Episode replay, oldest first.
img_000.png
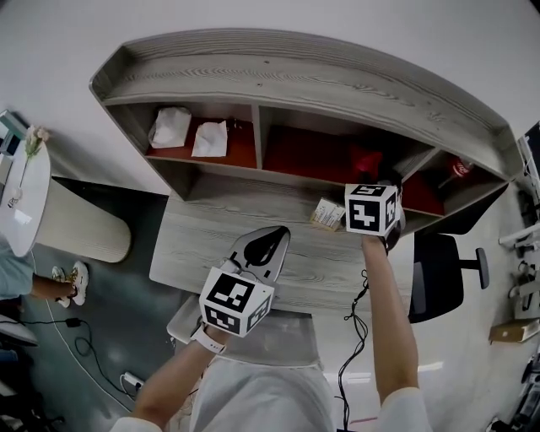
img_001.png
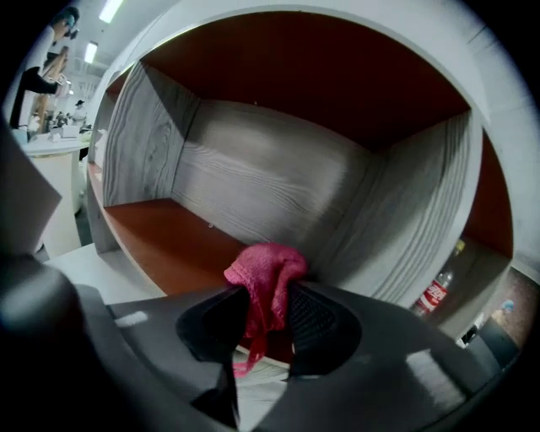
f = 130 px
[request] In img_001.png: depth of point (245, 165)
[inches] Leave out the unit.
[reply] 7.0
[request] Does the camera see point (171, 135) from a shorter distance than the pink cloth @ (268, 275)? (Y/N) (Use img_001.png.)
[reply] N
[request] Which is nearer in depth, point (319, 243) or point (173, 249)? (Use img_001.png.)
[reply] point (173, 249)
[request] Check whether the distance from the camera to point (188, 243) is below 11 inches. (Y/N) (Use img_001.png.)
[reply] Y
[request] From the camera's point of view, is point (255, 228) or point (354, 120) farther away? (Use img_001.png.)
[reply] point (255, 228)
